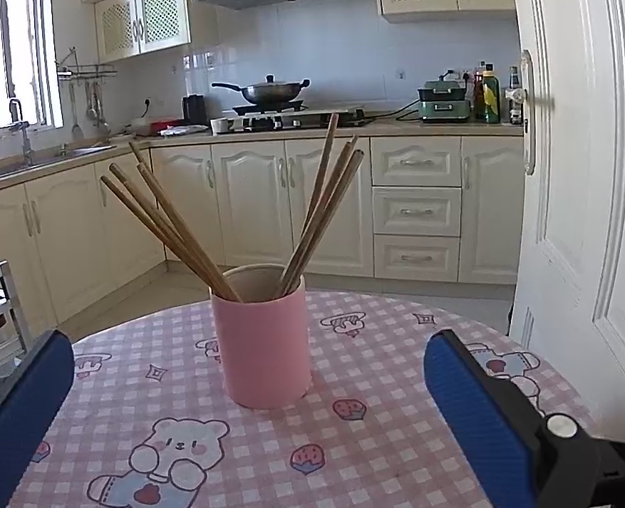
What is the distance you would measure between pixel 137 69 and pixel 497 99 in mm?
2286

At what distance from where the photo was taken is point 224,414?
1.186 ft

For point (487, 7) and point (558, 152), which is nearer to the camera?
point (558, 152)

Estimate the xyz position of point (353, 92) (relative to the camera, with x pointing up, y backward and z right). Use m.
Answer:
(0.872, -2.287, 0.242)

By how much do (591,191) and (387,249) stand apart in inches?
57.94

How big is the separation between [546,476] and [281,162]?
2.004 metres

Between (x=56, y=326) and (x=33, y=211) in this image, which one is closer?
(x=33, y=211)

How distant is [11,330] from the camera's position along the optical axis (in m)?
0.897

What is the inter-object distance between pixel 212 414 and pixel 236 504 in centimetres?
10.6

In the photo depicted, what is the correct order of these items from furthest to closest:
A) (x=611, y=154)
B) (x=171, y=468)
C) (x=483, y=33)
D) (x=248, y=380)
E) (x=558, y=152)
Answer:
(x=483, y=33)
(x=558, y=152)
(x=611, y=154)
(x=248, y=380)
(x=171, y=468)

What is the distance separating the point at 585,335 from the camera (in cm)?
53.6

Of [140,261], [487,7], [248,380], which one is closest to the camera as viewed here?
[248,380]

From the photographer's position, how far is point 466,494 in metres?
0.260

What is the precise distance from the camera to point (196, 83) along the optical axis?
2.549m

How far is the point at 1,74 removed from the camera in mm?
1821

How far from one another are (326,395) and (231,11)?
2.539 meters

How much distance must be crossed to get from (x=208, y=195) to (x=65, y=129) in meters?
1.019

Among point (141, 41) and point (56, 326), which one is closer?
point (56, 326)

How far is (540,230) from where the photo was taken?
2.580 ft

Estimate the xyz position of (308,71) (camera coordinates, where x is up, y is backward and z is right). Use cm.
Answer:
(101.2, -231.5, -0.5)

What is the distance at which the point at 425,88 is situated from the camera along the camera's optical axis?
1824 mm

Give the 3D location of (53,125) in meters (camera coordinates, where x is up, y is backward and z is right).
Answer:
(0.734, -2.173, -1.505)

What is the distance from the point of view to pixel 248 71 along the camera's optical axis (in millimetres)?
2422
